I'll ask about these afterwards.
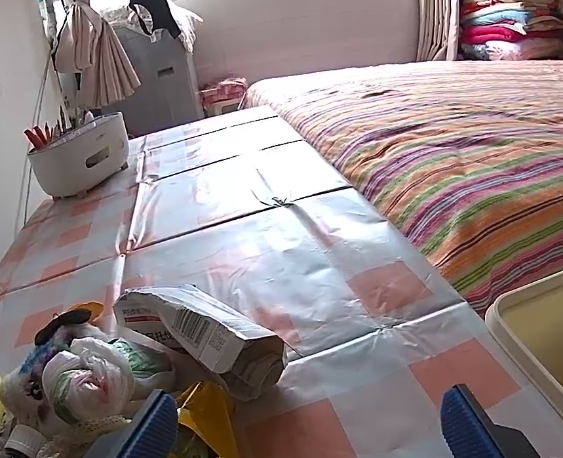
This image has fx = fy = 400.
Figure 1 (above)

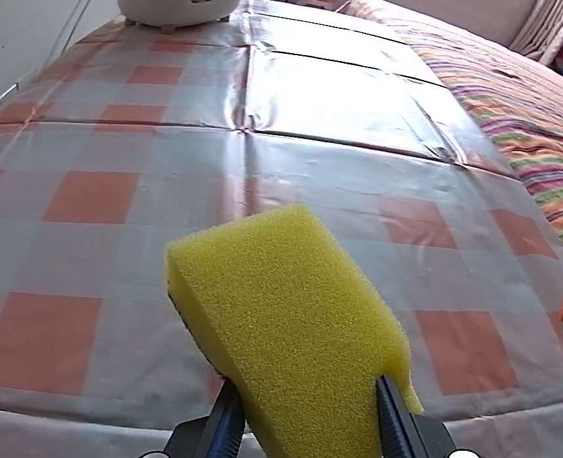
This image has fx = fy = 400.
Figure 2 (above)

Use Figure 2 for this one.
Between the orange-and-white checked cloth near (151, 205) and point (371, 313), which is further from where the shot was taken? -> The orange-and-white checked cloth near (151, 205).
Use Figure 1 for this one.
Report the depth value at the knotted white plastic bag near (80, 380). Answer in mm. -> I'd say 175 mm.
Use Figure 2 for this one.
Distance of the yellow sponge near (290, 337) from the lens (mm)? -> Maybe 115 mm.
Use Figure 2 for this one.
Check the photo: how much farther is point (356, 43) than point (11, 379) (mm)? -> About 503 mm further away.
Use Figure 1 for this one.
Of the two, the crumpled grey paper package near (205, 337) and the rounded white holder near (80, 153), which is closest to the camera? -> Should be the crumpled grey paper package.
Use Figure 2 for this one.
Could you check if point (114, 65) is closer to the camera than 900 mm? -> Yes.
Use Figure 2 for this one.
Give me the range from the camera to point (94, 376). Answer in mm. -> 156 mm, roughly.
